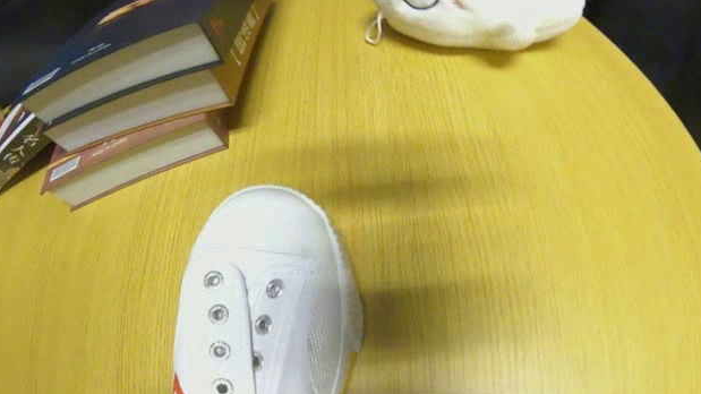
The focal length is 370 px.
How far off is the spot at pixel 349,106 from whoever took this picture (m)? 0.281m
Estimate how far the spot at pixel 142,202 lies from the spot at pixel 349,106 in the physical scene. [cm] 18.1cm
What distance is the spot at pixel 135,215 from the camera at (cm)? 25.9cm
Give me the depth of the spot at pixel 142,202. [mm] 265mm
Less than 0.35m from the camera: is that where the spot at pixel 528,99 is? yes
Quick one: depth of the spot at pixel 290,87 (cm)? 30.7cm
